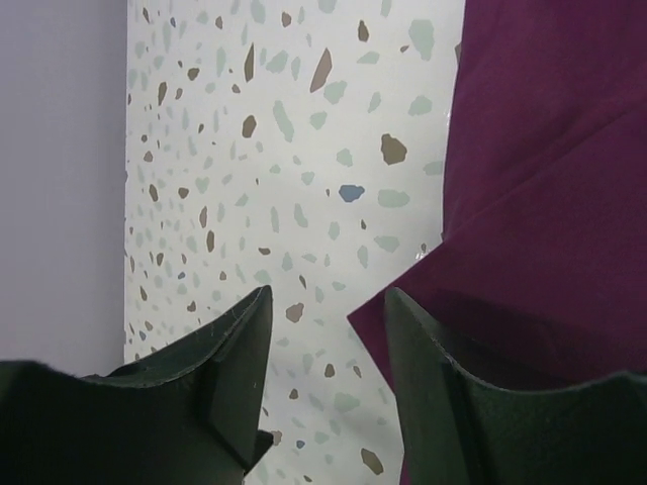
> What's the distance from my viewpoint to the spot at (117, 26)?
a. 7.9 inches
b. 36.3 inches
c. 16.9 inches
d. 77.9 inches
c
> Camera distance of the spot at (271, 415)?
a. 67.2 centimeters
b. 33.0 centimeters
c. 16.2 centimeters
b
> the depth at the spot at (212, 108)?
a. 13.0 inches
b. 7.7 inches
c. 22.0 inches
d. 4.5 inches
a
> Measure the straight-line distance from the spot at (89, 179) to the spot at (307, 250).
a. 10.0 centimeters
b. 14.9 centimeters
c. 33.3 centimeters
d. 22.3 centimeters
c
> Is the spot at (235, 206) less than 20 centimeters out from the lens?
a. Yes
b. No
b
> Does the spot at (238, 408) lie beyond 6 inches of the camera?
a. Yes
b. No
b
